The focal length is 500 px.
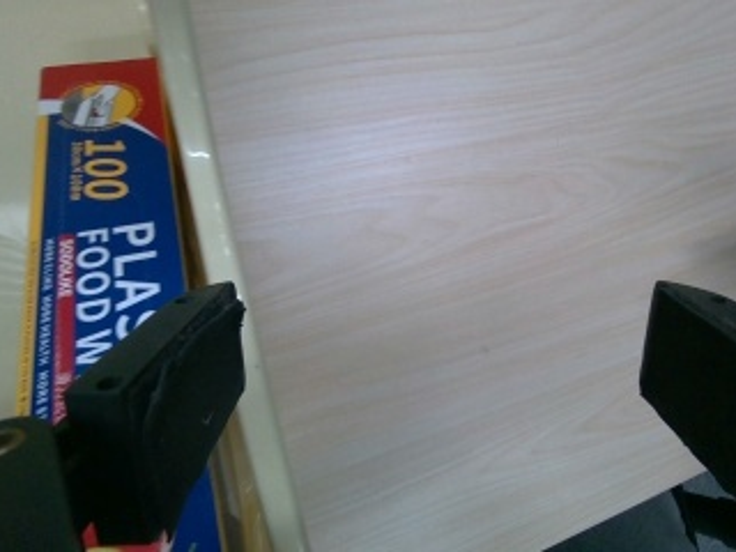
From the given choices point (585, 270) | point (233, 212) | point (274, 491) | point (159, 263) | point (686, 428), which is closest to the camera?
point (686, 428)

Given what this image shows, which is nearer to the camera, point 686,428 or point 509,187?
point 686,428

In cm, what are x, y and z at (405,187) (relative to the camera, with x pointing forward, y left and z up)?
(32.7, -2.5, 5.8)

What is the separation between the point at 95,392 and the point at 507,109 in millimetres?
340

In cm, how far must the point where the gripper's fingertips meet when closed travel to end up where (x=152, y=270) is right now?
10.9

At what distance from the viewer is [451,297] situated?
0.334m

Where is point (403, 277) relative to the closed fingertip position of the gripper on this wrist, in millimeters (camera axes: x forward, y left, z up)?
(213, -8, 7)

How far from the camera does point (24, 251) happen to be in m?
0.272

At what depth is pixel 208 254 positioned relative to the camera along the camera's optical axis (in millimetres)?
155

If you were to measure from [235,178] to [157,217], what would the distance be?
0.116 m

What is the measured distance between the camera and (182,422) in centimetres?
7.6

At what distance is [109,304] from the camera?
166 mm

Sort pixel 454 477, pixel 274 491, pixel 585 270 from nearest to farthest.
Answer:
pixel 274 491 → pixel 454 477 → pixel 585 270

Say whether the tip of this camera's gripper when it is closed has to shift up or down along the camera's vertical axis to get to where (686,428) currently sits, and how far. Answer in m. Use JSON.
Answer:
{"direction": "down", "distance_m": 0.019}

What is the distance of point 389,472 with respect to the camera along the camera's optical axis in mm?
320

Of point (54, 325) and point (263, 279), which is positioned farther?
point (263, 279)

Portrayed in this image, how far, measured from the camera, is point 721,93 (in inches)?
15.64

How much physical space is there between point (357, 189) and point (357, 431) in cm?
15.3

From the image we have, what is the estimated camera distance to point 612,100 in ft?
1.218

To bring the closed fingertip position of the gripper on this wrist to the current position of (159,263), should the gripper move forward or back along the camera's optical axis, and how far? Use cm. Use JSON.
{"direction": "forward", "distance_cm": 6.4}

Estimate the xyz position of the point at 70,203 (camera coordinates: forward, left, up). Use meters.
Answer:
(0.190, 0.110, 0.027)

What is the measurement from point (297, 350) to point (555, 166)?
8.83 inches

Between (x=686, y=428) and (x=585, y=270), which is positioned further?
(x=585, y=270)

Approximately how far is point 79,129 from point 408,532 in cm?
29.2

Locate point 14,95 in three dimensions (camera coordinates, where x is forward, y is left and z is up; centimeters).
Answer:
(27.5, 18.9, 9.7)

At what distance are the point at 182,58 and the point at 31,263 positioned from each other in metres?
0.087

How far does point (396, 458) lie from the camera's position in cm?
32.2
